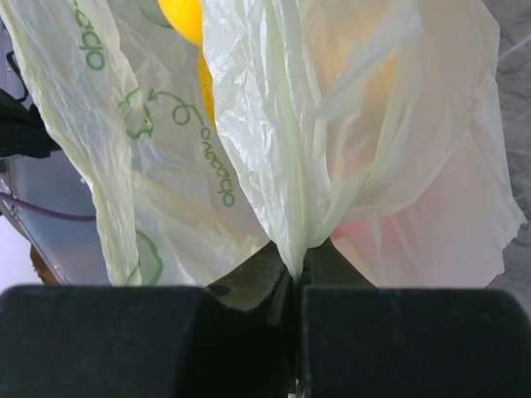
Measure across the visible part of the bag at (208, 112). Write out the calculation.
Real size: about 24.9 cm
Opposite edges: (41, 112), (499, 112)
Size in the image = 499 - 41 = 458 px
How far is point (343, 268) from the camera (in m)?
0.091
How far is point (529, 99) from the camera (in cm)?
20.6
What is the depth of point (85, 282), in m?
0.753
